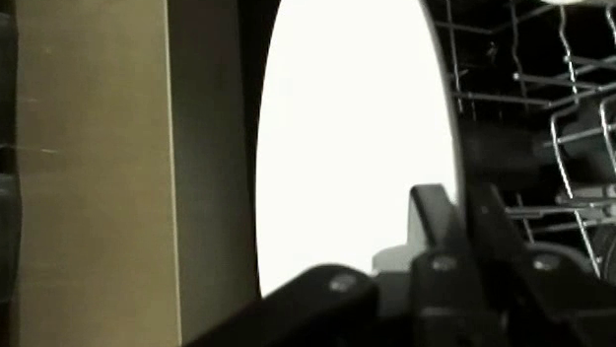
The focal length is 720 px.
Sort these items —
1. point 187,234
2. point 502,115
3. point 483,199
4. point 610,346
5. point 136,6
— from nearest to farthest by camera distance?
point 610,346, point 483,199, point 187,234, point 136,6, point 502,115

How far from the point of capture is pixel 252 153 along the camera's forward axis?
0.378 meters

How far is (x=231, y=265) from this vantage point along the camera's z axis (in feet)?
1.190

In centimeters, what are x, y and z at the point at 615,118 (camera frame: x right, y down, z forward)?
(20.8, -3.7, 48.2)

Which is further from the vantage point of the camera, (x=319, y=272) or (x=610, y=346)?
(x=319, y=272)

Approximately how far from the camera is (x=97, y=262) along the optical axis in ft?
1.610

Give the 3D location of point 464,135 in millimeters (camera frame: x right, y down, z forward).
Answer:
(117, -28, 535)

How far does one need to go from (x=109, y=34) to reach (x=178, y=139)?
140 mm

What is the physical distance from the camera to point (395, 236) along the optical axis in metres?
0.236

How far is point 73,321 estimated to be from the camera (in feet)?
1.803

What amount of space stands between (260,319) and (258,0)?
0.338 metres

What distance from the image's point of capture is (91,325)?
0.506 m

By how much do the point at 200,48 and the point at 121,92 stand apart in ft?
0.289

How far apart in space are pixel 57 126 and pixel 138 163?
23.1cm

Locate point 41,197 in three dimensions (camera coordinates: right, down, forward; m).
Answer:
(-0.241, 0.022, 0.663)

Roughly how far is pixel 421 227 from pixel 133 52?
0.998ft

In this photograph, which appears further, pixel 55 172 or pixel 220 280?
pixel 55 172

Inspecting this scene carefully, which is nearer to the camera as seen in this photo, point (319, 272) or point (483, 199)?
point (319, 272)

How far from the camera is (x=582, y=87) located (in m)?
0.532

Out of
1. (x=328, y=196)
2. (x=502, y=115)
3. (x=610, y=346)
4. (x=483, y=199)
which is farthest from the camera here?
(x=502, y=115)

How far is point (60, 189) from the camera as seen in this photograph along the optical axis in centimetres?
59.6

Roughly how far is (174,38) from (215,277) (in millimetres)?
121

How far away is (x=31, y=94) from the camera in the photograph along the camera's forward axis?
0.716 meters
